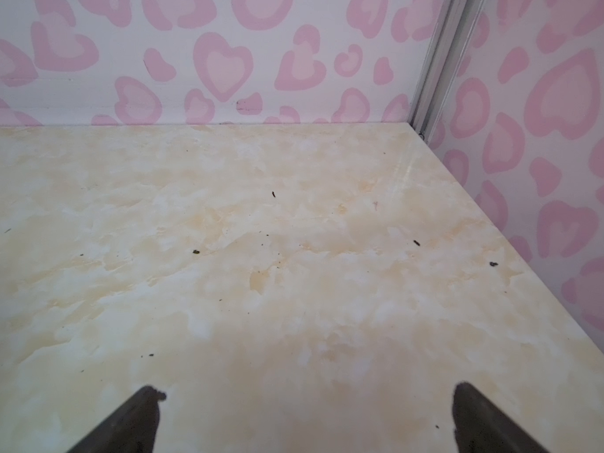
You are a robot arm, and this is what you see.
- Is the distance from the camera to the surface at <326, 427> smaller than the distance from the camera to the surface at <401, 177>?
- yes
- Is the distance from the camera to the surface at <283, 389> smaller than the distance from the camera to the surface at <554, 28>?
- yes
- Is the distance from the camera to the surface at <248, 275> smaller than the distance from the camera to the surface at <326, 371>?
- no
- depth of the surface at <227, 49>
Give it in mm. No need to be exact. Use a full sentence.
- From the look of it, the surface at <227, 49> is 375 millimetres from the camera.
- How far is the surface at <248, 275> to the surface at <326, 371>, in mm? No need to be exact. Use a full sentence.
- The Euclidean distance from the surface at <248, 275> to the surface at <326, 371> measures 89 millimetres.
